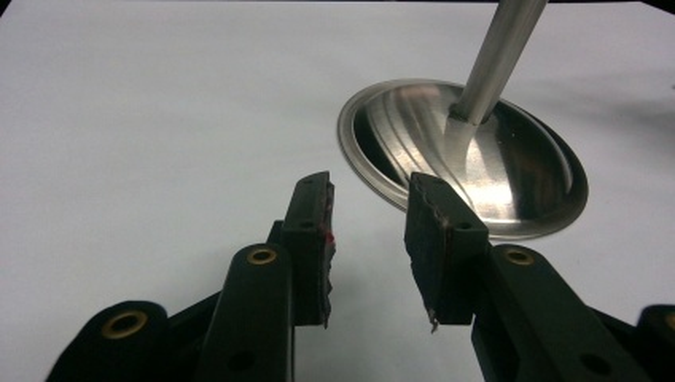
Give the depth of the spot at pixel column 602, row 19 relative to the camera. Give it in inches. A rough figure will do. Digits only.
18
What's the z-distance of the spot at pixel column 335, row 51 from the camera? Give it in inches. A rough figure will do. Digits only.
11
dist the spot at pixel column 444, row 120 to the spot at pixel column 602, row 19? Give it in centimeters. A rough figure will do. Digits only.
42
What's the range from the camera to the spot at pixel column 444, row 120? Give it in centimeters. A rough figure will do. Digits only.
22
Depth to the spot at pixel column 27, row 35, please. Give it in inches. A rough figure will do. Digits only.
9
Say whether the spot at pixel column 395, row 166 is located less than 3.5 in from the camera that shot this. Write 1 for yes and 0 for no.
0
